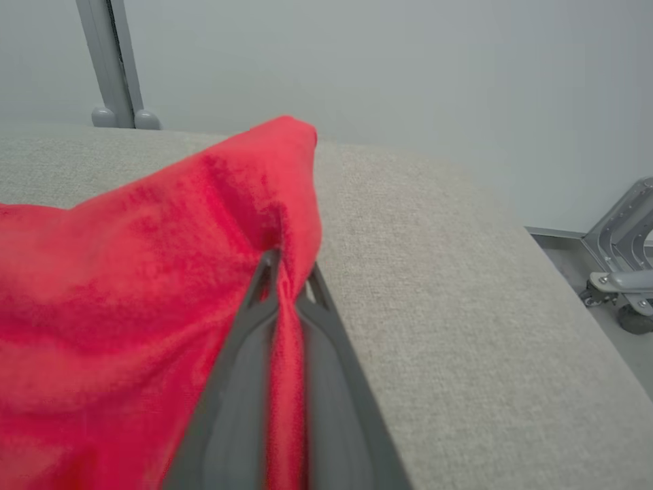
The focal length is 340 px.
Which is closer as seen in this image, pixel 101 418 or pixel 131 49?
pixel 101 418

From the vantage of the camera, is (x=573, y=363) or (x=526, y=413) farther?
(x=573, y=363)

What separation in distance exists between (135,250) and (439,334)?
15.2 cm

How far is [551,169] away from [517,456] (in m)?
0.676

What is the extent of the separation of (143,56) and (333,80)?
11.36 inches

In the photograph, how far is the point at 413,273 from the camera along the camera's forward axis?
0.209 metres

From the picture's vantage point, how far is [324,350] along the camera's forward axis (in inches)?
2.78

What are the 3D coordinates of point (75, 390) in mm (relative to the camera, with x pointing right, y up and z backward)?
(-87, -51, -106)

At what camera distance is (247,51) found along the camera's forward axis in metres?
0.473

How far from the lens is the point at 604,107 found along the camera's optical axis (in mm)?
588

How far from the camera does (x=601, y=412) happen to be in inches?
6.88

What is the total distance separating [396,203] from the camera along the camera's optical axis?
259mm

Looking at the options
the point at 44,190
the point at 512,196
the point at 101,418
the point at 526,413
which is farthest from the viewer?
the point at 512,196

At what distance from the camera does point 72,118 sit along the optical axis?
0.504m

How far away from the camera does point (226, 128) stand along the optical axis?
0.553 meters

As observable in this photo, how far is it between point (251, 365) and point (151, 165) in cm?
22.0

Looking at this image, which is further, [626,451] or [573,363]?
[573,363]

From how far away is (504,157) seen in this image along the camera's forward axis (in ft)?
2.122

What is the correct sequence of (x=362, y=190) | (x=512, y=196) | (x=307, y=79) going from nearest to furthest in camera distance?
(x=362, y=190) → (x=307, y=79) → (x=512, y=196)

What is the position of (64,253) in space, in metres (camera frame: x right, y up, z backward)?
(-0.107, -0.004, -0.124)

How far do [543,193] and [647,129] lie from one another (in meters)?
0.191

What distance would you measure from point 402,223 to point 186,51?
435mm

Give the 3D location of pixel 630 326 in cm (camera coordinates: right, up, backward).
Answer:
(59.5, -16.0, -69.0)
